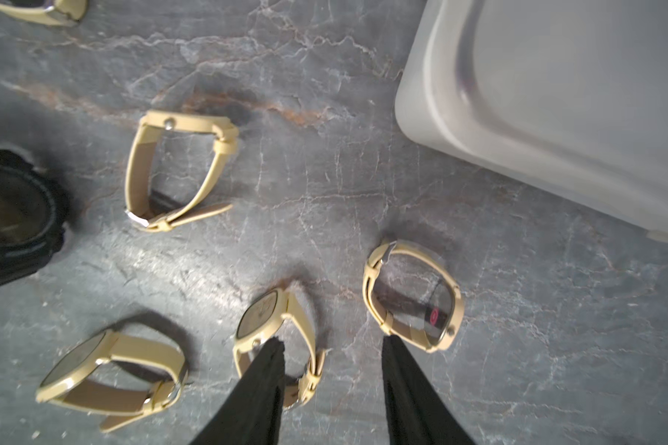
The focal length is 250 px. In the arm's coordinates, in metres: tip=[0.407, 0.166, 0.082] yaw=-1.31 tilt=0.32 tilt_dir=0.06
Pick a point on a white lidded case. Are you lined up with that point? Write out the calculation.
White lidded case: pixel (559, 96)
Where the gripper would land: (326, 280)
Offset right in the image ~ 0.066 m
Offset up in the image ~ 0.087 m
Image right, in the arm's axes = (cos(yaw), sin(yaw)) = (cos(-1.31), sin(-1.31)) = (0.258, -0.966)
Image up, in the arm's axes = (-sin(yaw), cos(yaw)) = (0.966, 0.258)
Move = offset right * image right + offset up * image up = 0.066 * (0.258, -0.966) + 0.087 * (0.966, 0.258) = (0.101, -0.041) m
Target = tip + move = (0.407, 0.166) + (0.101, -0.041) = (0.508, 0.125) m
Length of the move = sqrt(0.101**2 + (-0.041)**2) = 0.109 m
Lined up (within 0.02 m)? 0.109 >= 0.02, so no
